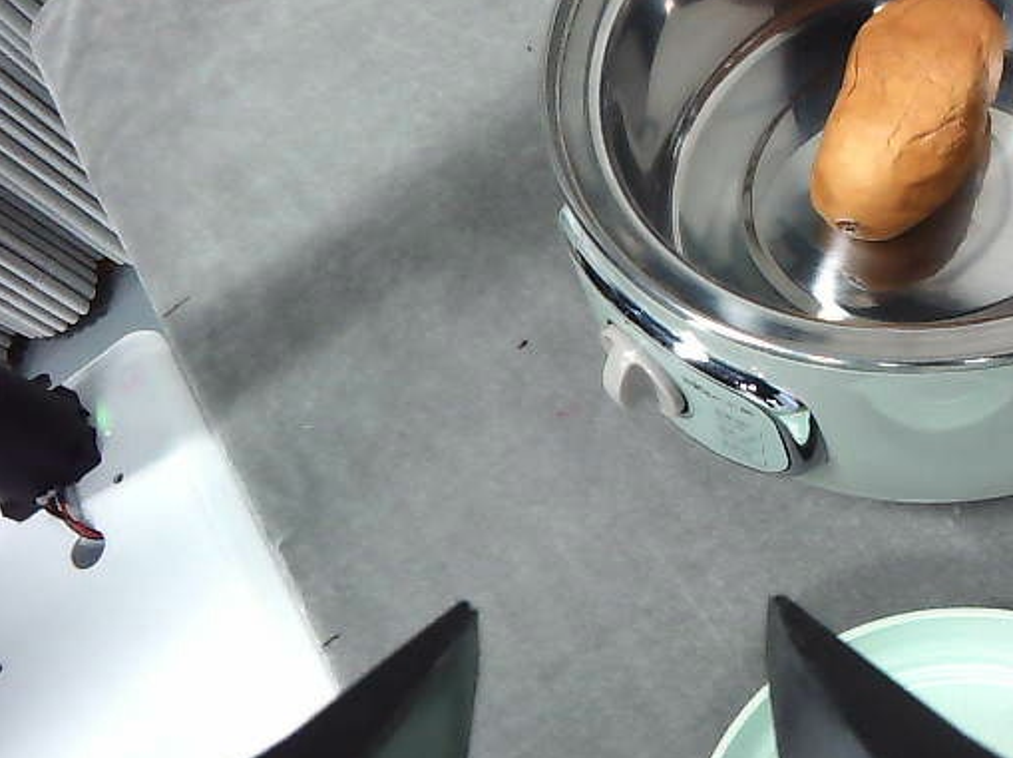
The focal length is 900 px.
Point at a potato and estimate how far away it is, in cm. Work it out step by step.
Location: (908, 124)
Opposite edges: (839, 90), (983, 137)
Size in the image = sqrt((983 - 839)**2 + (137 - 90)**2) = 151 px
Actual size ~ 5.0 cm
Depth = focal length * actual size / size in the image = 900 * 5.0 / 151 = 29.8 cm
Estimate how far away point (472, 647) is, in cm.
11.8
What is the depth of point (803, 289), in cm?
35.6
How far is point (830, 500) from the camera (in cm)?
35.7
